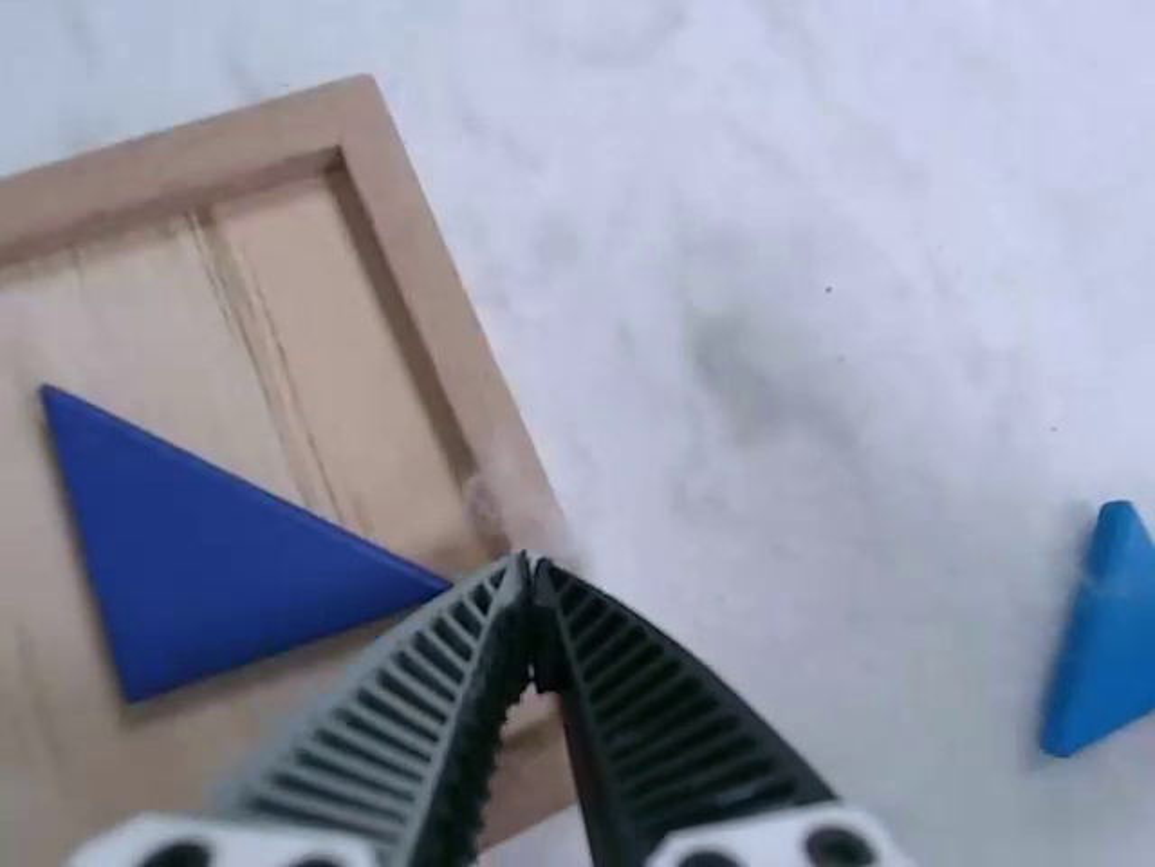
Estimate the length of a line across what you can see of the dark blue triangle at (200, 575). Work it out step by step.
True size ≈ 3.6 cm
Endpoints: (139, 701), (246, 482)
Apparent size = √((246 - 139)² + (701 - 482)²) = 244 px
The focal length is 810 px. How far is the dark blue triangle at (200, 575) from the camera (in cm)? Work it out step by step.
Distance = focal length × true size / apparent size = 810 × 3.6 / 244 = 12.0 cm
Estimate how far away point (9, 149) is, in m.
0.13
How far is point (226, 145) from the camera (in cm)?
13.6
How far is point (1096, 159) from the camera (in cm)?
16.9
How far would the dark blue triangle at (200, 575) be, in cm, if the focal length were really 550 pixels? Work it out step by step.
Distance = focal length × true size / apparent size = 550 × 3.6 / 244 = 8.1 cm
